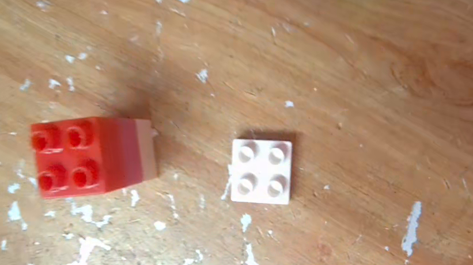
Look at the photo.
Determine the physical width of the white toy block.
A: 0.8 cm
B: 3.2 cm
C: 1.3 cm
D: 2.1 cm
B
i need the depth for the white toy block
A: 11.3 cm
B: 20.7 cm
B
